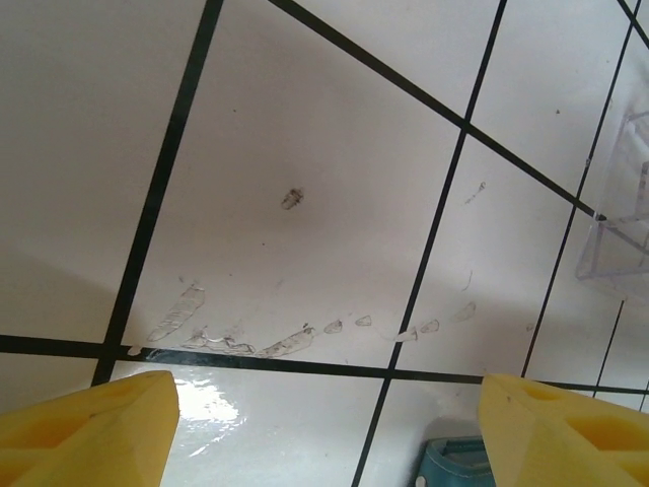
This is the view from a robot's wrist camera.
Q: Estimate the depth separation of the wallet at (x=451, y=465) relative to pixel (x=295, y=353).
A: The gap is 1.4 inches.
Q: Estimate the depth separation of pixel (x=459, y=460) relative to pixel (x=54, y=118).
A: The gap is 3.5 inches.
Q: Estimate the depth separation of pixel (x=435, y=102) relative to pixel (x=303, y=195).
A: The gap is 0.9 inches.
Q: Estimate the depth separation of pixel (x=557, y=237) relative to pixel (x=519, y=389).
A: The gap is 5.0 inches.
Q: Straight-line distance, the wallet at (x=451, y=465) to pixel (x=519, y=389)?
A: They're about 4.2 inches apart.
